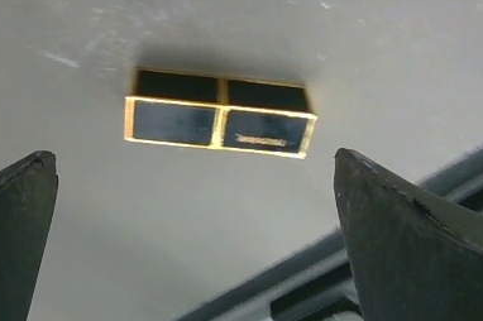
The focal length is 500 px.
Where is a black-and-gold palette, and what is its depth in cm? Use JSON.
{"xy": [192, 110], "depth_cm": 19.3}
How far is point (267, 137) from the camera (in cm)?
20.0
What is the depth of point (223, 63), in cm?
20.8
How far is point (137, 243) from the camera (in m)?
0.274
